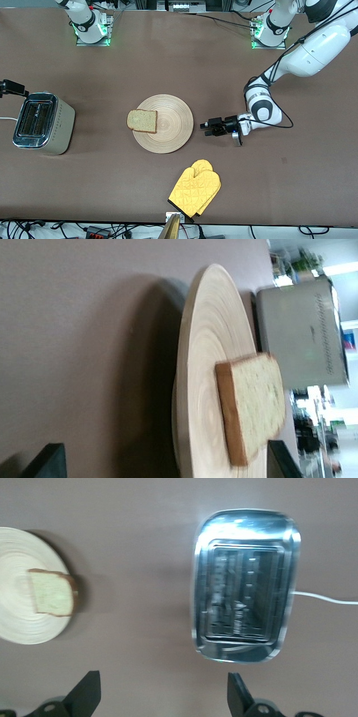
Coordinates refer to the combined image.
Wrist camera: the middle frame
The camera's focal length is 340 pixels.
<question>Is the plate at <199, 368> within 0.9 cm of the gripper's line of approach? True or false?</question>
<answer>false</answer>
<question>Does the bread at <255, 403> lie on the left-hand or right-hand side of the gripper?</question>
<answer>I'm going with right.</answer>
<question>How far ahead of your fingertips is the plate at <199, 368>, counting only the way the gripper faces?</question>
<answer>About 14.1 cm.</answer>
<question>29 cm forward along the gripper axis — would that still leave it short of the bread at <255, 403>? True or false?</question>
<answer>false</answer>
